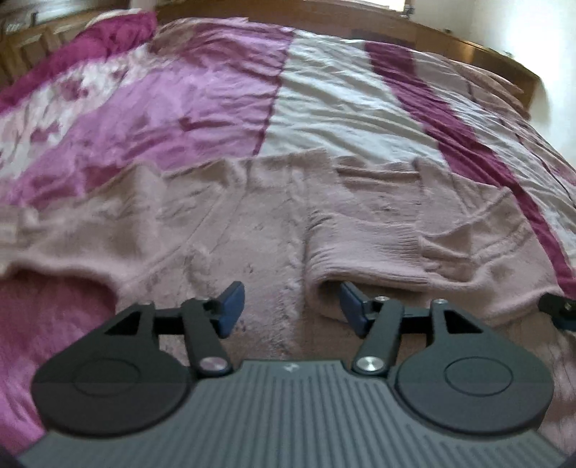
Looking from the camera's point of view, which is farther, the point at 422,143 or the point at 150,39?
the point at 150,39

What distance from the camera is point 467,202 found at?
30.5cm

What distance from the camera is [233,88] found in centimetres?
53.9

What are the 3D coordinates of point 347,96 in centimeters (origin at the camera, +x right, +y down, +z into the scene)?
(12.3, -27.7, 53.7)

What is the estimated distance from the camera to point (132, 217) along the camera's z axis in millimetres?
220

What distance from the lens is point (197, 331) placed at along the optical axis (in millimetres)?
74

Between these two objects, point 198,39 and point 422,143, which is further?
point 198,39

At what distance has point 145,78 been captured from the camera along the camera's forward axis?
59.3 cm

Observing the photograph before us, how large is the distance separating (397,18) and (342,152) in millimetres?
2346

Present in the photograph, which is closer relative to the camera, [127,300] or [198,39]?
[127,300]

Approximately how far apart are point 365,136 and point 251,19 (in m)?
2.088

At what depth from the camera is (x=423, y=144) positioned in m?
0.411

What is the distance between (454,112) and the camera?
1.921 feet

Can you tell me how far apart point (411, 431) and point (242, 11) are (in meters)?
2.470

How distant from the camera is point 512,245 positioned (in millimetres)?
243

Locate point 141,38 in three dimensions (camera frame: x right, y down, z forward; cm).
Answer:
(-67.1, -81.7, 84.0)

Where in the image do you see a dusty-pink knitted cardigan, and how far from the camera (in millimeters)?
[251, 223], 249 millimeters

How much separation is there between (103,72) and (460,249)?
1038 mm
